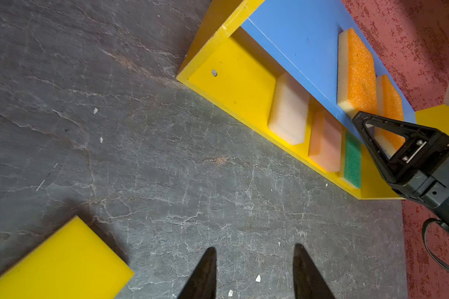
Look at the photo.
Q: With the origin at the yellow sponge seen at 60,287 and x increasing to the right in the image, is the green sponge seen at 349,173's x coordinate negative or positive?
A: positive
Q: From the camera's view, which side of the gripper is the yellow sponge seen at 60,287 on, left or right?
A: left
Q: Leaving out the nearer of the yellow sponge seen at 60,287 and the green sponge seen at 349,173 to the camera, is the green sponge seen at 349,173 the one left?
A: yes
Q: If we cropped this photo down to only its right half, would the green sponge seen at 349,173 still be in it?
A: yes
